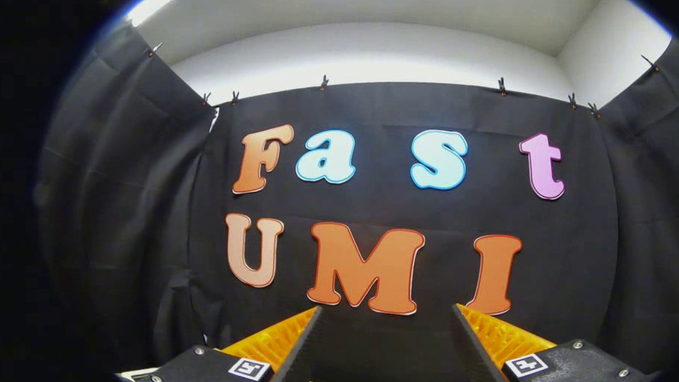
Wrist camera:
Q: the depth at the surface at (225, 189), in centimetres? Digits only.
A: 101.1
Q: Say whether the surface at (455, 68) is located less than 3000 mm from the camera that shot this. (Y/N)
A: Y.
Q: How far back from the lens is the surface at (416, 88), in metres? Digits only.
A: 0.886
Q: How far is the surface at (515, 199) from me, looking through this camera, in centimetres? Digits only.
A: 62.1
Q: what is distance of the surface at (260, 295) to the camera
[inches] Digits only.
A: 32.8
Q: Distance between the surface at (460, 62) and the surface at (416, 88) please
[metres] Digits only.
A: 0.948
